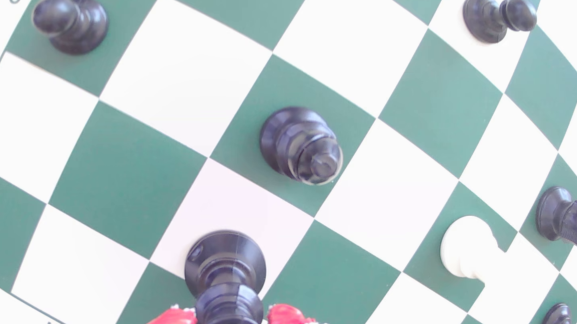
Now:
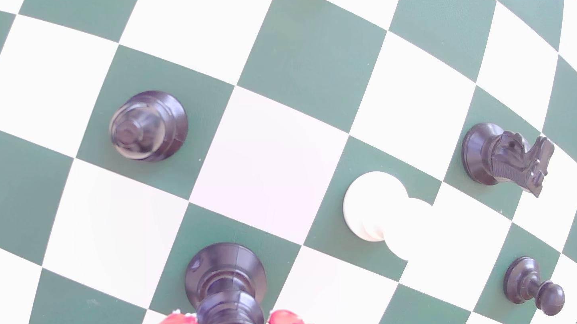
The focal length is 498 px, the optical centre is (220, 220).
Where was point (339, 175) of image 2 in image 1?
[444, 215]
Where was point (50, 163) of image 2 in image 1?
[178, 157]
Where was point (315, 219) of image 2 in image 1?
[416, 250]
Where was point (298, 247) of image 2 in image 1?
[398, 273]
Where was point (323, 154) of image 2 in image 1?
[435, 194]
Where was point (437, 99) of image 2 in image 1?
[529, 161]
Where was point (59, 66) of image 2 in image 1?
[204, 60]
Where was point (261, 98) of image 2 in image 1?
[395, 134]
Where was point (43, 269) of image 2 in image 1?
[150, 264]
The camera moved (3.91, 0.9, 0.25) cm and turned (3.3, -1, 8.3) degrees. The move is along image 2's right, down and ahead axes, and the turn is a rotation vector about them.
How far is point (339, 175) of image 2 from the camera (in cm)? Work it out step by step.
Same point in image 1: (444, 215)
Lens distortion: too large to triangulate
Estimated depth ≈ 14.0 cm
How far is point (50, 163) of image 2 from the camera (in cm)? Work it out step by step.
Same point in image 1: (178, 157)
Lens distortion: too large to triangulate
Estimated depth ≈ 13.7 cm
